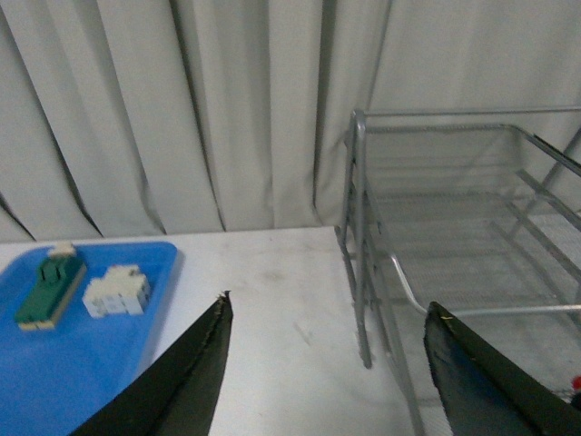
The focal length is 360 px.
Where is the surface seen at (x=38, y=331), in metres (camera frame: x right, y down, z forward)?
(-0.342, 0.148, 0.487)

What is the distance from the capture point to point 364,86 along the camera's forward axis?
0.495 m

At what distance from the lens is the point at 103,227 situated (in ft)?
2.068

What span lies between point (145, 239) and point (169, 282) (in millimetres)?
130

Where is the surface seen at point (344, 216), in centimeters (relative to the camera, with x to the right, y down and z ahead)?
(8.2, -1.0, 55.1)

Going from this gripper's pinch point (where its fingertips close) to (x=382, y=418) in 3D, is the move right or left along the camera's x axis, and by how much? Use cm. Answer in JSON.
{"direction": "right", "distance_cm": 8.9}

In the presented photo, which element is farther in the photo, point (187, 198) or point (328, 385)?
point (187, 198)

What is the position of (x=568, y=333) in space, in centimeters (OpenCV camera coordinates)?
(35.4, 14.1, 45.7)

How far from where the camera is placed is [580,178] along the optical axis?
1.556 feet

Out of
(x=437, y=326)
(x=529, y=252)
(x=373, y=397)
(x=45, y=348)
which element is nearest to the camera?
(x=437, y=326)

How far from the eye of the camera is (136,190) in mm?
577

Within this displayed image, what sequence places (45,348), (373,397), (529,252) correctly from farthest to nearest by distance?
1. (529,252)
2. (45,348)
3. (373,397)

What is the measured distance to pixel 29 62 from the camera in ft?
1.490

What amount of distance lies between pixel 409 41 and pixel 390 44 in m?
0.025

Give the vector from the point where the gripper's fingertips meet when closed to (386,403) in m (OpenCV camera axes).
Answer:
(0.096, 0.176, 0.291)

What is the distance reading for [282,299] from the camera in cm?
52.9

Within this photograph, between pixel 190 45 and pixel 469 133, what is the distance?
407mm

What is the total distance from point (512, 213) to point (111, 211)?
0.681m

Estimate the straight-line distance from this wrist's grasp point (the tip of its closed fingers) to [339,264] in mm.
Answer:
490

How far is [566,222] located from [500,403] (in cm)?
54.8

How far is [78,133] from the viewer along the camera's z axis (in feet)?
1.695

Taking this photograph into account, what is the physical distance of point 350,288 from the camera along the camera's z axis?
1.704 ft

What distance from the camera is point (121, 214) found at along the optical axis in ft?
2.014

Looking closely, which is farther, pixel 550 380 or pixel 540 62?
pixel 540 62

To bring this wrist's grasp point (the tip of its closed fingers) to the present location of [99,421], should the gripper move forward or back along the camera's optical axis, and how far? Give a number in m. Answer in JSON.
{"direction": "back", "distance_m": 0.042}

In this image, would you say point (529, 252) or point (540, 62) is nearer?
point (540, 62)

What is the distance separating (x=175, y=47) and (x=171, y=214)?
273mm
